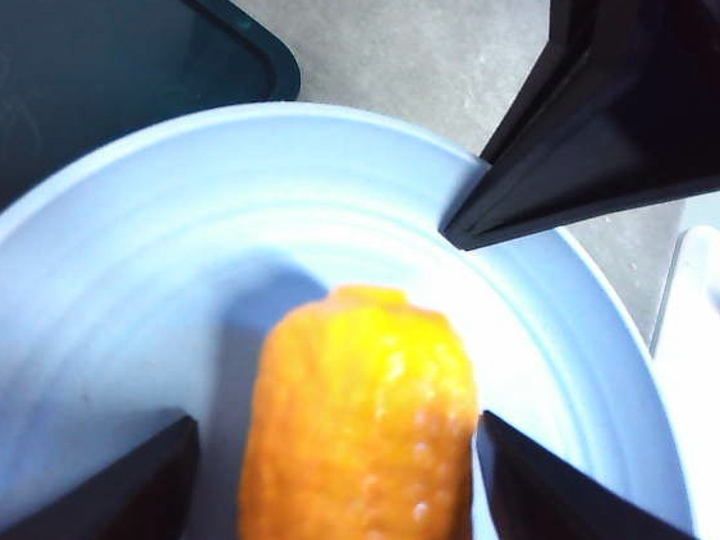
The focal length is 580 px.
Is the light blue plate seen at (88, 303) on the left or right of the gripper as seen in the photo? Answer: left
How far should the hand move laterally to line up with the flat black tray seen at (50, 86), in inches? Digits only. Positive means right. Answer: -4.8
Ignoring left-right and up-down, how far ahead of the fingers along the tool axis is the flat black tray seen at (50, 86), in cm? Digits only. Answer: 15.1
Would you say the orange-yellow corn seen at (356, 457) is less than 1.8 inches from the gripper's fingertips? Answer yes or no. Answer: Yes.
